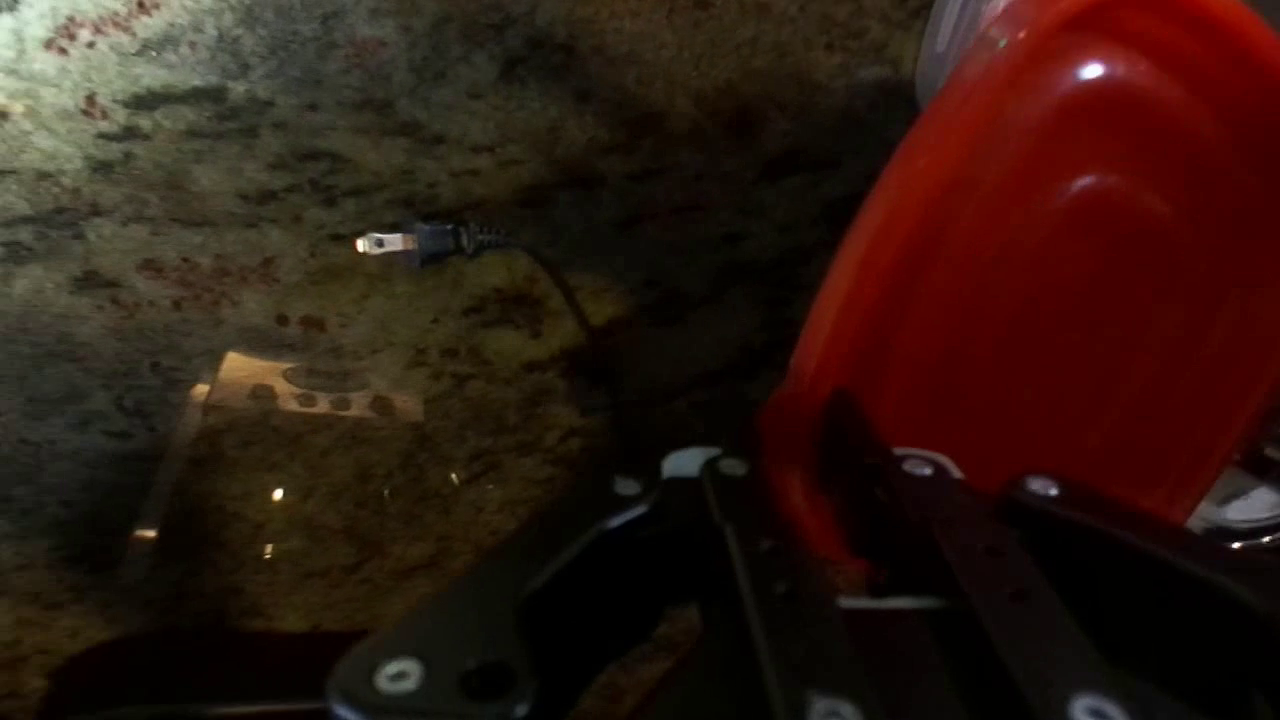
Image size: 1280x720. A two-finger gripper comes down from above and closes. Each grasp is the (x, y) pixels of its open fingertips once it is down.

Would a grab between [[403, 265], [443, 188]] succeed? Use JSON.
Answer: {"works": true}

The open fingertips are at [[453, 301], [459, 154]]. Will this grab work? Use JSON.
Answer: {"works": true}

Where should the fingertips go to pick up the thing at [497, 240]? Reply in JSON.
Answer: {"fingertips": [[416, 193], [462, 273]]}

